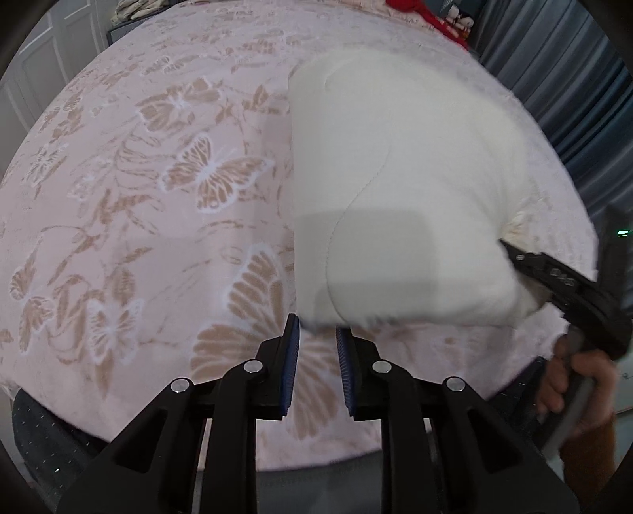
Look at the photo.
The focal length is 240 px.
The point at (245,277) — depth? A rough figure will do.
Approx. 176 mm.

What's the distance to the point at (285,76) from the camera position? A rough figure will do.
Approx. 296 mm.

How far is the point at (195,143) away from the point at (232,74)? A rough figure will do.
Approx. 177 mm.

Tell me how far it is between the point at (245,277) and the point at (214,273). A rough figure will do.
Approx. 24 mm.

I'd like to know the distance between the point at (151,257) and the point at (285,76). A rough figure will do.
Approx. 319 mm.

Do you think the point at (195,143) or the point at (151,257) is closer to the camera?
The point at (151,257).

